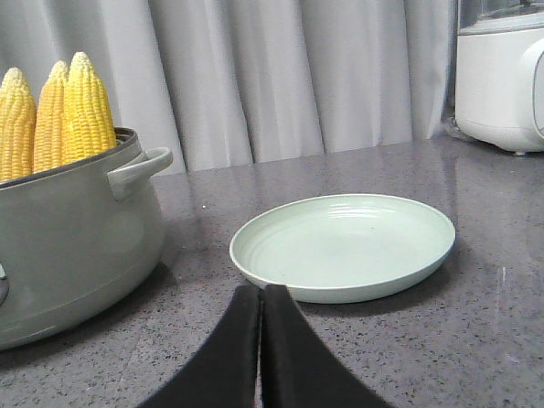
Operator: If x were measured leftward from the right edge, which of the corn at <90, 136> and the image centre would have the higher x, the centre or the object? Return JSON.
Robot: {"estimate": "the object"}
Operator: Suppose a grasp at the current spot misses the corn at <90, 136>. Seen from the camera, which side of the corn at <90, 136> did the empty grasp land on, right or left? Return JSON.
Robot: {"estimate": "right"}
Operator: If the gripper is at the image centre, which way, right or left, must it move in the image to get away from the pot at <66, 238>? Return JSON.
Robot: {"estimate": "right"}
